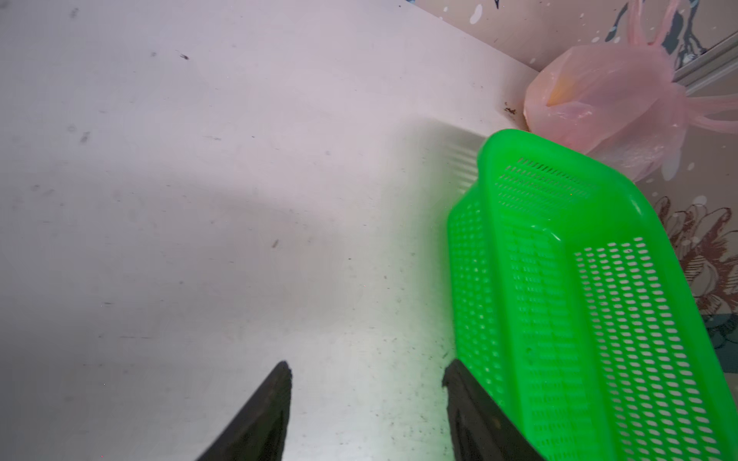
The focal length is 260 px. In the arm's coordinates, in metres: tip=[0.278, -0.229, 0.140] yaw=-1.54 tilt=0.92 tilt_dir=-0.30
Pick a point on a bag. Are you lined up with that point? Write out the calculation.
Bag: at (605, 103)
Where the gripper would land if it went straight down: (299, 355)
Error right in the image ≈ 0.349 m
Error up in the image ≈ 0.274 m
Image right, in the arm's axes = (cos(yaw), sin(yaw)) = (cos(-1.54), sin(-1.54)) = (0.031, -1.000)
Image up, in the arm's axes = (-sin(yaw), cos(yaw)) = (1.000, 0.031)
Move = error right * image right + error up * image up = 0.349 * (0.031, -1.000) + 0.274 * (1.000, 0.031) = (0.285, -0.341) m
Goal = tip + move = (0.278, -0.229) + (0.285, -0.341) = (0.563, -0.570) m
Length of the move = sqrt(0.285^2 + (-0.341)^2) = 0.444 m
Lined up (within 0.02 m)? 0.444 >= 0.02, so no
